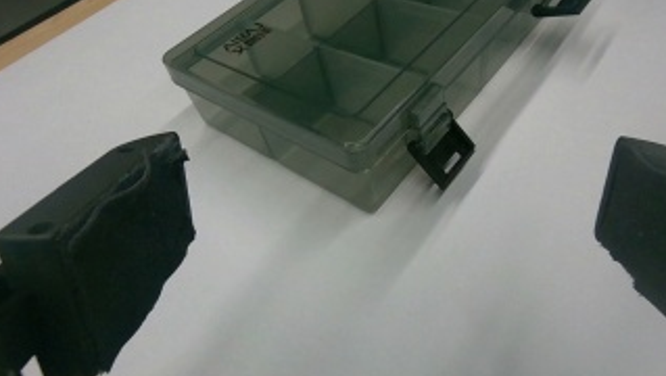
### What's the z-distance of the spot at <19, 205> from the camera, in cm? Leave out the unit.
25.6

### what depth is the spot at <168, 303> at
(Unit: cm) Leave out the unit.
19.6

### Which is at less depth: the spot at <143, 74> or the spot at <236, 145>?
spot at <236, 145>

